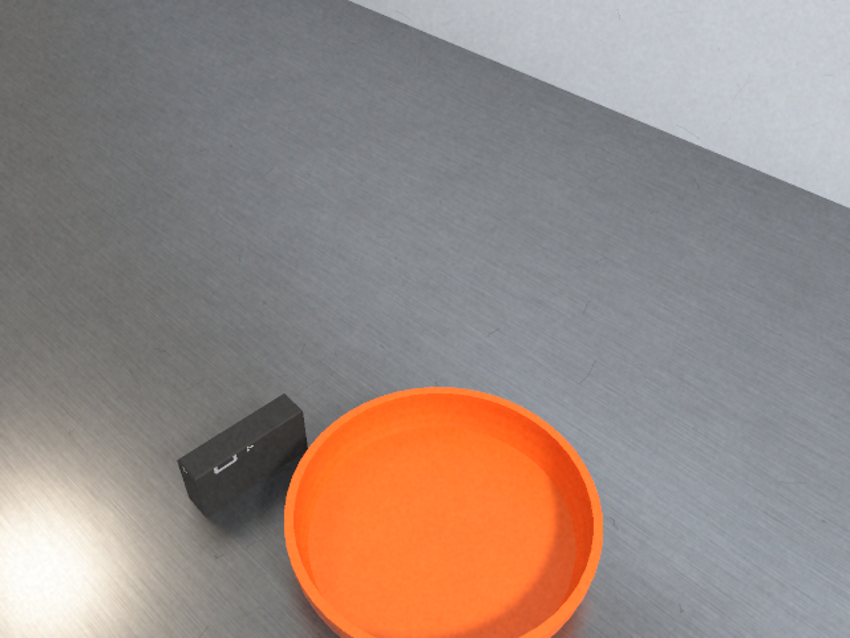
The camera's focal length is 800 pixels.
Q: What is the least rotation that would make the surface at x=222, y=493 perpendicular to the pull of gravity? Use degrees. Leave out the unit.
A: 90
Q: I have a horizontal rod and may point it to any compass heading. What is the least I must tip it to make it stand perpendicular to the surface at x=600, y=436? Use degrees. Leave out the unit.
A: 90
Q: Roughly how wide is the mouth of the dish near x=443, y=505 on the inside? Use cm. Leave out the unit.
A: 12.9
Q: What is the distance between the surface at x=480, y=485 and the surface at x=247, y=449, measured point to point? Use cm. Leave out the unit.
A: 10.9
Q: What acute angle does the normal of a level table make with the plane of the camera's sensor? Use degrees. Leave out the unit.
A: 43
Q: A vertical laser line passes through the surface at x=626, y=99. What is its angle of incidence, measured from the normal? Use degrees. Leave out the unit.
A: 90
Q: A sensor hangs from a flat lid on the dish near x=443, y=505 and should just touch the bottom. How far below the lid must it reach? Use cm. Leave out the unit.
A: 2.1
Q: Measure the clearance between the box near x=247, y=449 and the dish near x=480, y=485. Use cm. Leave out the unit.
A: 1.2
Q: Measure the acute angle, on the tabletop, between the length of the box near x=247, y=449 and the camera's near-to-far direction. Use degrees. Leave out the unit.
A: 46
